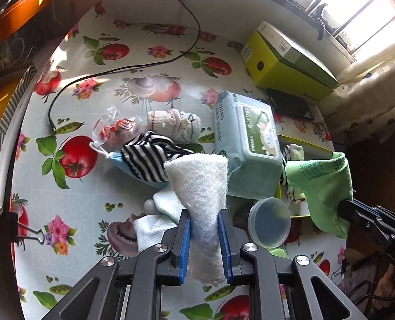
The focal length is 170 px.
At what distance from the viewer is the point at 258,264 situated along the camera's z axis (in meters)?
0.063

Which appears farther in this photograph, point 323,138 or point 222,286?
point 323,138

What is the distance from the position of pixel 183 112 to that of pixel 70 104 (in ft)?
0.681

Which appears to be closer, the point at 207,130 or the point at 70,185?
the point at 70,185

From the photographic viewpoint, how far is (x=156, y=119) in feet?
0.750

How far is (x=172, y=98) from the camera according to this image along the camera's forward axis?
0.296 metres

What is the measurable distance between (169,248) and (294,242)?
303mm

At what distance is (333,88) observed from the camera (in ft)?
1.383

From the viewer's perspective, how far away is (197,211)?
0.107 metres

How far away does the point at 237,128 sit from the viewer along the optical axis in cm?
23.8

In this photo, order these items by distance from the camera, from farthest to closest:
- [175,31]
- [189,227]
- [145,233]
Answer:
1. [175,31]
2. [145,233]
3. [189,227]

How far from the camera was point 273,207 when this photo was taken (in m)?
0.212

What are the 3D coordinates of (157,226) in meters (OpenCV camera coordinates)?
(-0.045, 0.074, 0.182)

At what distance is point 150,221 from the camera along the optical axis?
188 mm

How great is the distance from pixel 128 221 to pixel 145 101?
0.196 m

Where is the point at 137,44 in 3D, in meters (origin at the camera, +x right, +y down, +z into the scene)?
(-0.143, -0.276, 0.327)

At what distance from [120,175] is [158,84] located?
0.607ft

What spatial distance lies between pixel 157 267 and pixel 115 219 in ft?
0.556

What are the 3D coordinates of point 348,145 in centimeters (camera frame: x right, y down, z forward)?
(87.7, -10.6, 71.7)

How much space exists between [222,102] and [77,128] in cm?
24.2

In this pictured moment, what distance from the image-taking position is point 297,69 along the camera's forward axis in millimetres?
319

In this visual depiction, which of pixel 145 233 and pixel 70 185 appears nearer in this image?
pixel 145 233

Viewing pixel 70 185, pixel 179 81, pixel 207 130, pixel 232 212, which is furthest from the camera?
pixel 179 81
